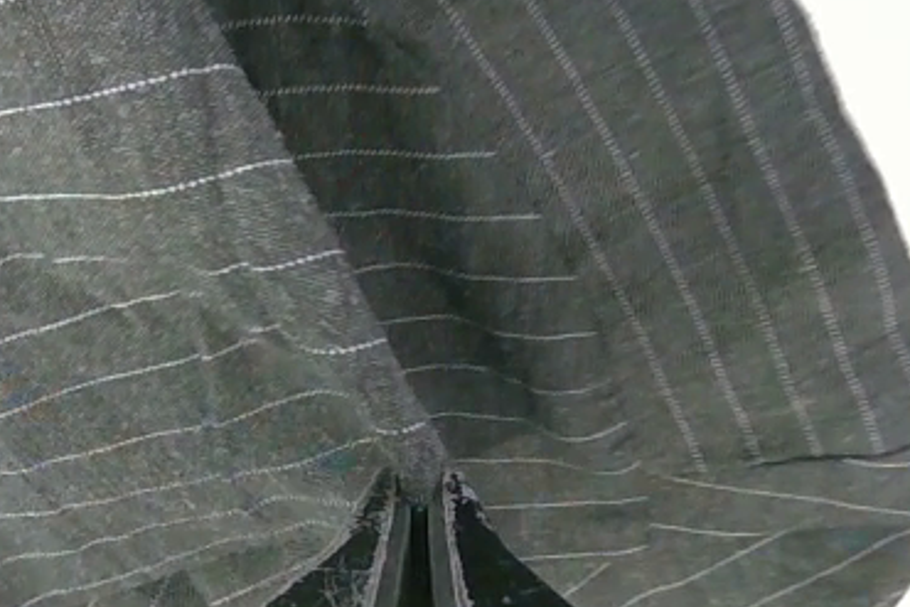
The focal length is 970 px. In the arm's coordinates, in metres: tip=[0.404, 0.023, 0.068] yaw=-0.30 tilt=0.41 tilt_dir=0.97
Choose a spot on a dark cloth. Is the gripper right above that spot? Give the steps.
Dark cloth: at (166, 151)
Spot straight below the gripper: (389, 356)
Offset right in the picture ≈ -0.035 m
Offset up in the picture ≈ 0.047 m
Picture right, in the arm's axes = (cos(yaw), sin(yaw)) = (cos(-0.30), sin(-0.30)) = (0.955, -0.296)
Picture up, in the arm's axes = (-sin(yaw), cos(yaw)) = (0.296, 0.955)
Move = offset right × picture right + offset up × picture up = -0.035 × (0.955, -0.296) + 0.047 × (0.296, 0.955) = (-0.020, 0.055) m
Goal = tip + move = (0.404, 0.023) + (-0.020, 0.055) = (0.384, 0.078) m
Length of the move = √((-0.020)² + 0.055²) = 0.059 m
Lined up (within 0.02 m)? 0.059 ≥ 0.02, so no
